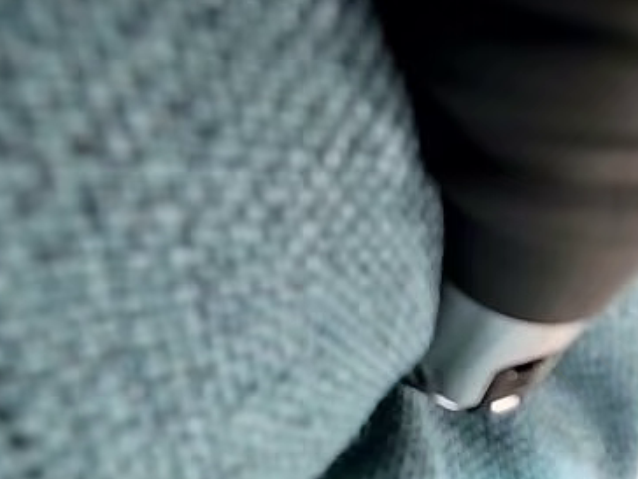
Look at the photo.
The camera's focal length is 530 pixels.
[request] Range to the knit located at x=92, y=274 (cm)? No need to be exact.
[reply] 5 cm
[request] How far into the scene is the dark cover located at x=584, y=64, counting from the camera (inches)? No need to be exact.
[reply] 2 in
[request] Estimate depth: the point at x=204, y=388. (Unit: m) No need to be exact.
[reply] 0.06 m
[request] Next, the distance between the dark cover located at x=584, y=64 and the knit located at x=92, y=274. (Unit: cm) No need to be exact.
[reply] 5 cm
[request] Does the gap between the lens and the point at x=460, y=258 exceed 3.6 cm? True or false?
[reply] True
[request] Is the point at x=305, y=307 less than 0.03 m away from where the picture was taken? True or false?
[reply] False
